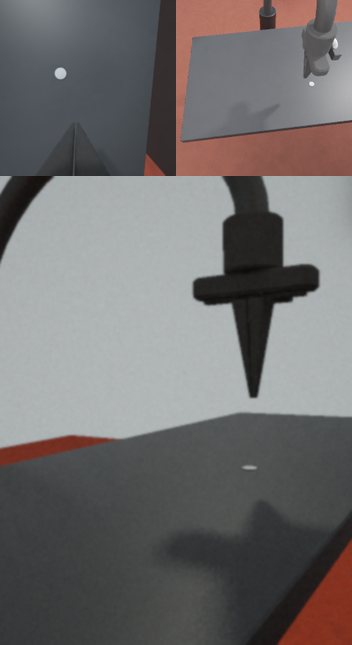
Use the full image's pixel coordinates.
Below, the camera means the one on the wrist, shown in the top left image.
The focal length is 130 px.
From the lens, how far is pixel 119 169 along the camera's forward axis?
9.98 inches

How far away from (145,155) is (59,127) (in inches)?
6.88

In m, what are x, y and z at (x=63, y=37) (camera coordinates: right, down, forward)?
(-0.042, -0.087, 0.212)

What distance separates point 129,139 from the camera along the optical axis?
0.247m

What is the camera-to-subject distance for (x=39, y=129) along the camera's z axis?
22.8 centimetres

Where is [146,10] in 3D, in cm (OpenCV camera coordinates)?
(9.7, -13.1, 22.1)

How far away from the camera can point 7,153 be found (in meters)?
0.228

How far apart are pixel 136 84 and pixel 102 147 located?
13.6 centimetres

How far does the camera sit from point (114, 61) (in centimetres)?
22.6

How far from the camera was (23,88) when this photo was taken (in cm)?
21.6

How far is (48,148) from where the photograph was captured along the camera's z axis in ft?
0.768

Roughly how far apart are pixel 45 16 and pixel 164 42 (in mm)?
726

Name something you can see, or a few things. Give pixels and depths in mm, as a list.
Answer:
- coin (60,73): 217 mm

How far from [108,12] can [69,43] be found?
8.3 centimetres

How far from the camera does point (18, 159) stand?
0.757ft
